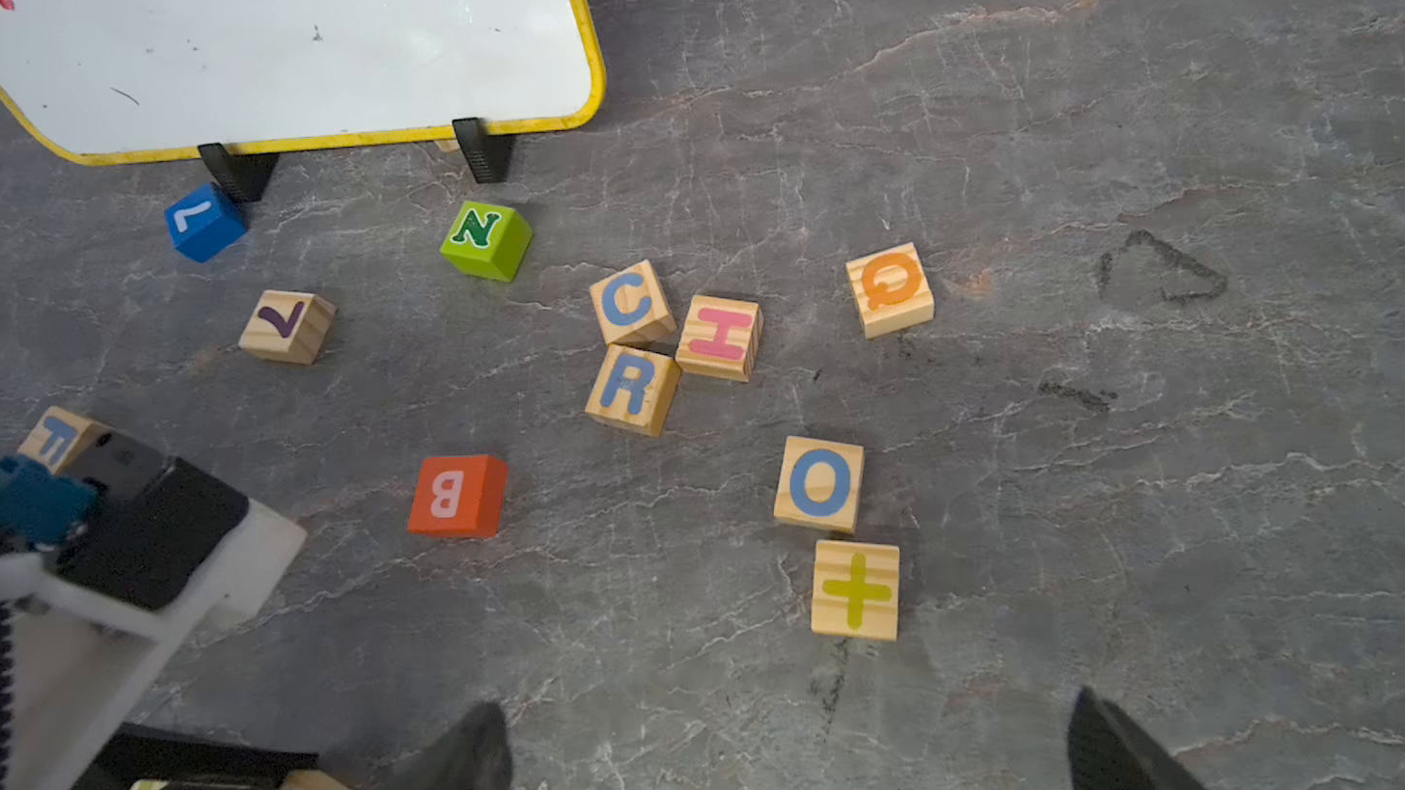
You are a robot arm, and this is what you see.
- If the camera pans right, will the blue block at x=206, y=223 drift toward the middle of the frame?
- No
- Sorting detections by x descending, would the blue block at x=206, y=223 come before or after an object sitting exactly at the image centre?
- After
